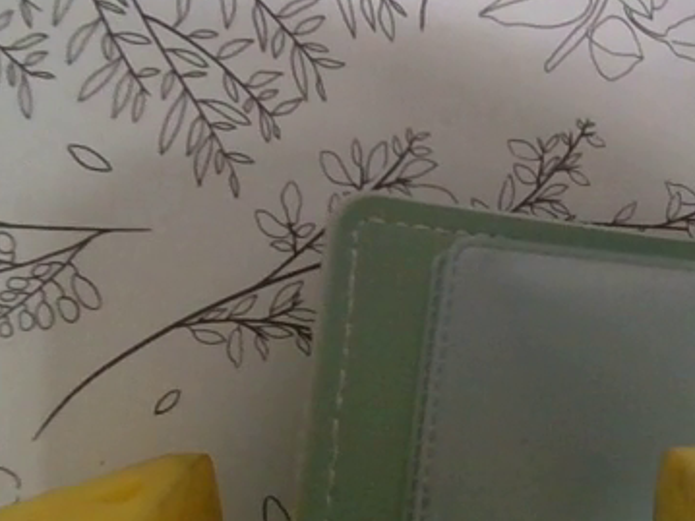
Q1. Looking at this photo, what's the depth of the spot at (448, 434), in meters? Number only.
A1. 0.104

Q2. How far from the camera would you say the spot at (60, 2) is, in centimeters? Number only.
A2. 10.1

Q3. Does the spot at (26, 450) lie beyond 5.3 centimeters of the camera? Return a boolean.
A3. True

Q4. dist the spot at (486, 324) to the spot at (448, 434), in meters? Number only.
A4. 0.016

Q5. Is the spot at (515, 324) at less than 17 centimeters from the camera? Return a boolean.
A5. True

